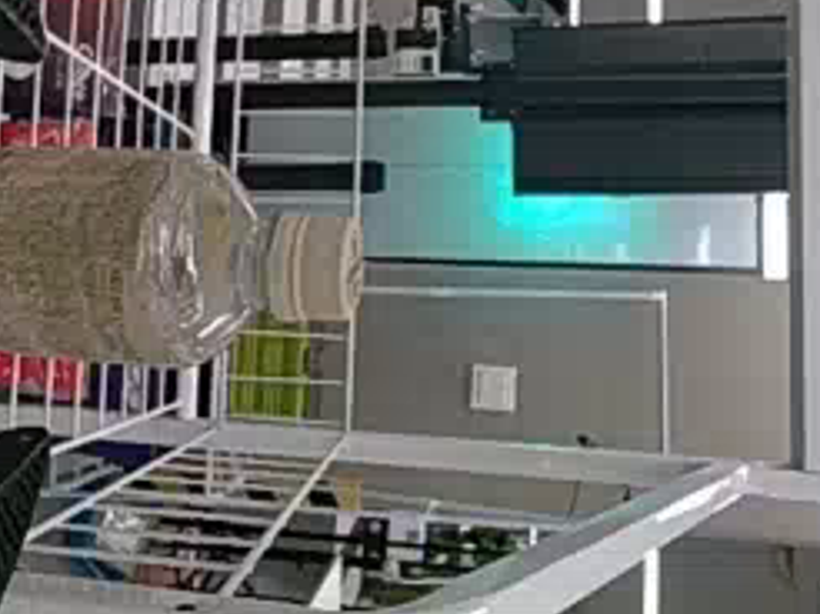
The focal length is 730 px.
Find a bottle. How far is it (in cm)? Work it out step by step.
Location: (101, 255)
Edge pixels: (128, 151), (128, 362)
Span in pixels = 362 - 151 = 211 px
Real span ~ 5.7 cm
Depth = focal length * real span / span in pixels = 730 * 5.7 / 211 = 19.7 cm
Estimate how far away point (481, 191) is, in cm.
207.3
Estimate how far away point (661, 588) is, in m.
2.769
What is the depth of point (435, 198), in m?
2.093
